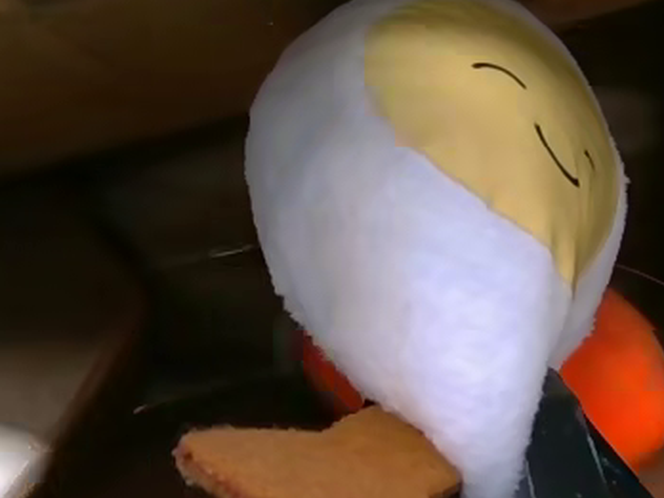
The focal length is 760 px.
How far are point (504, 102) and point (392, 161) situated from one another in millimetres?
16

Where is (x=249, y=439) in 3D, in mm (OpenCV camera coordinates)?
(-7, 16, 61)

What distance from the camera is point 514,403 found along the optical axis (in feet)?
0.211

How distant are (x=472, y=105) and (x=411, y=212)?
0.015 m

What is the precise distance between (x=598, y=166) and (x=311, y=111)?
0.111 feet

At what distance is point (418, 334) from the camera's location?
0.219 ft

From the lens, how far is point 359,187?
7.5 centimetres

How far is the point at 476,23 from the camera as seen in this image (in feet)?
0.297

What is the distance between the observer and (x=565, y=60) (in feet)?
0.306

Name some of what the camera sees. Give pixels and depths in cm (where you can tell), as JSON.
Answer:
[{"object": "orange carrot plush toy", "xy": [624, 388]}, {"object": "white-yellow egg plush toy", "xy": [424, 207], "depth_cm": 7.0}]

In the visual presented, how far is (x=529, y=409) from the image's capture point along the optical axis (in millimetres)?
66

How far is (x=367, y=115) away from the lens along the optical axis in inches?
3.06

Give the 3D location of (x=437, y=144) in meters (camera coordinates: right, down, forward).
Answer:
(0.010, -0.010, 0.073)

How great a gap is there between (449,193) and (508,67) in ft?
0.076

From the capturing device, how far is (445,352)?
0.214ft
